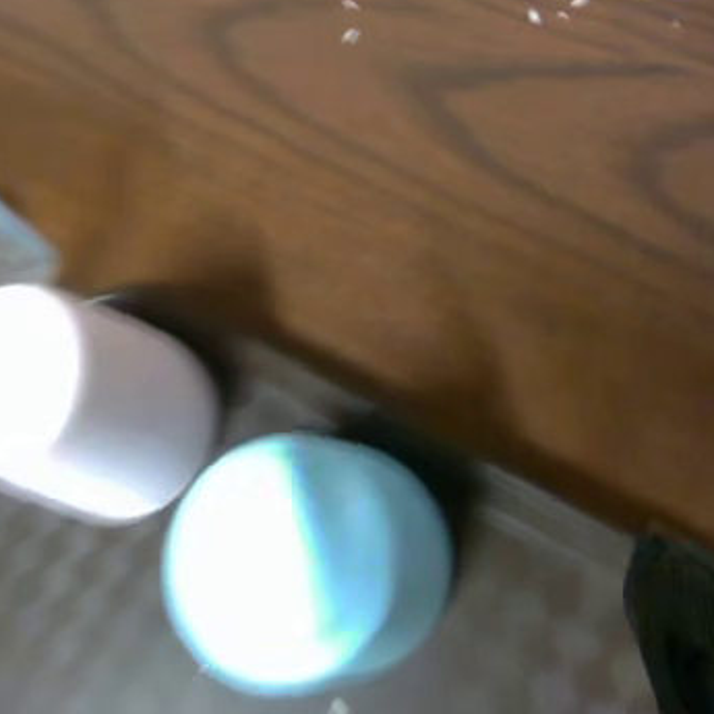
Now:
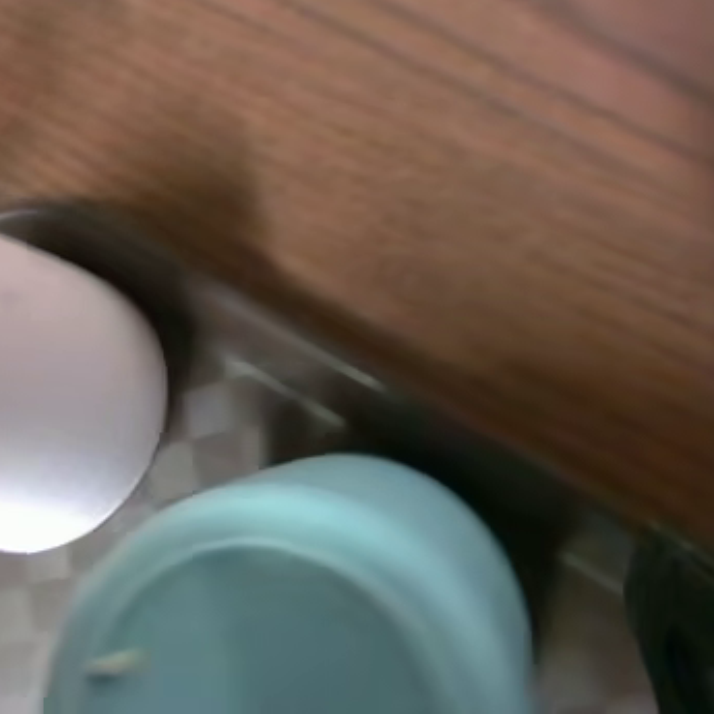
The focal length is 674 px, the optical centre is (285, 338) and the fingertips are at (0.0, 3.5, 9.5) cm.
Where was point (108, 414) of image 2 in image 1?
[178, 422]
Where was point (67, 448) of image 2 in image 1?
[160, 443]
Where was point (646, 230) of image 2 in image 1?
[528, 294]
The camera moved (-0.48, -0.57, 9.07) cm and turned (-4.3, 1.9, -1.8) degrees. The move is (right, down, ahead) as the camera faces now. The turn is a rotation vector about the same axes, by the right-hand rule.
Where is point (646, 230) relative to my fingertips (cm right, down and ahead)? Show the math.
Match in image 1: (528, 294)
Lens distortion: small
Corrected for the turn = (528, 294) rotated by (4.3, -1.9, 1.8) degrees = (507, 251)
Shift in x = 507 - 646 = -139 px
Pixels from centre = 507 - 285 = 222 px
Depth = (focal length * move right - pixels from centre * move ahead) / shift = (674 * (-0.48) - 222 * 9.07) / (-139) = (-323.52 - 2013.54) / (-139) = -2337.06 / (-139) = 16.8 cm
Right of the camera = (x - centre x) * depth / focal length = (646 - 285) * 16.8 / 674 = 9.0 cm
Down from the camera = (y - centre y) * depth / focal length = (230 - 338) * 16.8 / 674 = -2.7 cm
From the fingertips = (right, down, depth) - fingertips = (9.0, -2.7, 16.8) - (0.0, 3.5, 9.5) = (9.0, -6.2, 7.3) cm
Is that point where the fingertips would close? no
